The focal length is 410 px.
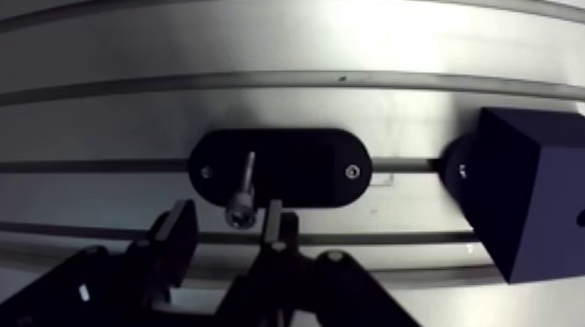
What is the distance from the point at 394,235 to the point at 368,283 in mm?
152

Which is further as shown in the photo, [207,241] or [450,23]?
[207,241]

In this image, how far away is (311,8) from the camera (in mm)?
206

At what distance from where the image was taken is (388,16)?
0.675 ft

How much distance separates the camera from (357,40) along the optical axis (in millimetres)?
211

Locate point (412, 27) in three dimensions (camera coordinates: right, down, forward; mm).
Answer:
(64, -74, 207)

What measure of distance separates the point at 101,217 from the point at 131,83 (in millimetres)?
94

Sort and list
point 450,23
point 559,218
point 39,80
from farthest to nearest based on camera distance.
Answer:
point 39,80
point 450,23
point 559,218

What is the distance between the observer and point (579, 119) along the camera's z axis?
20.1 cm

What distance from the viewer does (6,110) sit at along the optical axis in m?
0.23

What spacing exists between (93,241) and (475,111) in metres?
0.27

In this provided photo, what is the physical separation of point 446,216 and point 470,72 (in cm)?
9.1

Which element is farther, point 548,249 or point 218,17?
point 218,17

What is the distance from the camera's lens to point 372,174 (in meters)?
0.24

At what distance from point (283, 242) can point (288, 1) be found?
0.420ft

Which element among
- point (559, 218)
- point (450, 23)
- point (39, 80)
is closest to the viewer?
point (559, 218)

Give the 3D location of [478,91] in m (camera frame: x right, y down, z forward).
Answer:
(0.106, -0.042, 0.218)

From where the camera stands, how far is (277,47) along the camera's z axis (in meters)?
0.21

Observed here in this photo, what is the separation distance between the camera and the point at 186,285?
0.26 meters

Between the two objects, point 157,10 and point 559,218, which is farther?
point 157,10

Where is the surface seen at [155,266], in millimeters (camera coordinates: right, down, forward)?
(-44, 32, 124)

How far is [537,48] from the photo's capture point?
20.5 centimetres
